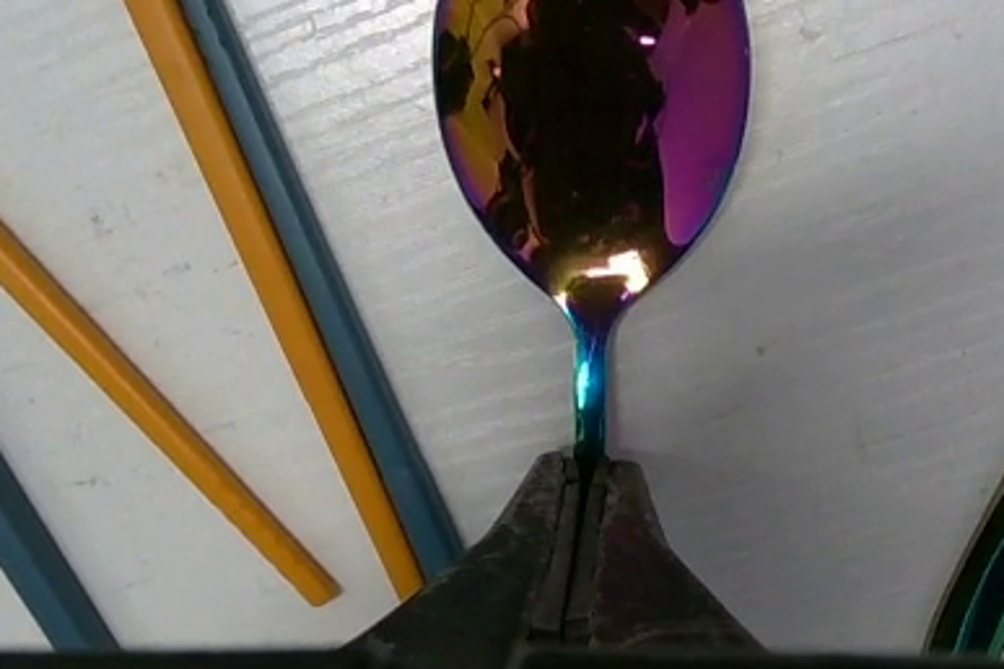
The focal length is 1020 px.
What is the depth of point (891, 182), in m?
0.141
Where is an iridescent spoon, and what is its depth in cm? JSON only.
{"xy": [592, 58], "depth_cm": 12.8}
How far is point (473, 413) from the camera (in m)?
0.150
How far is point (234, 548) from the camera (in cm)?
15.6
